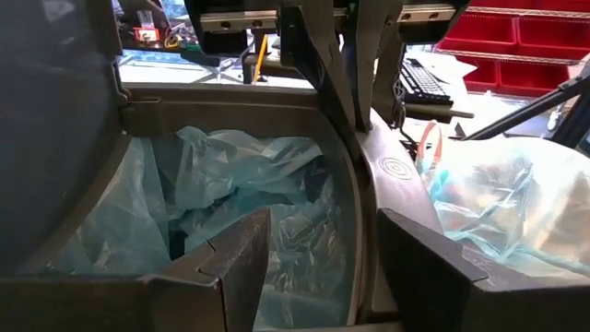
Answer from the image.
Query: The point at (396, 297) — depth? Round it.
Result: 9 cm
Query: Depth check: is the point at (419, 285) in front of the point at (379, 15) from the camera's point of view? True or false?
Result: true
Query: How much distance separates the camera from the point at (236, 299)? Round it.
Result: 7 cm
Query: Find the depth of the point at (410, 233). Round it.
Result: 8 cm
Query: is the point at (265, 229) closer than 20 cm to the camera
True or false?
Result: true
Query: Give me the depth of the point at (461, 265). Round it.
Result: 6 cm
